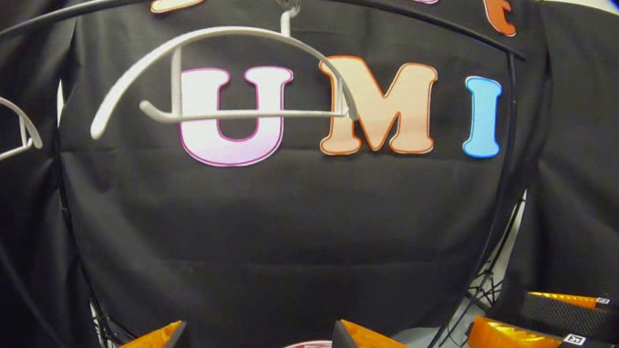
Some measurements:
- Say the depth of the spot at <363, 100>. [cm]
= 72.1
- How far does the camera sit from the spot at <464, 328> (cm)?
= 114.9
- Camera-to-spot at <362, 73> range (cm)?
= 70.7
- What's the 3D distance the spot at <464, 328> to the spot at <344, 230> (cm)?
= 107.0
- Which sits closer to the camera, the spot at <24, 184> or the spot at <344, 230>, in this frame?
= spot at <24, 184>
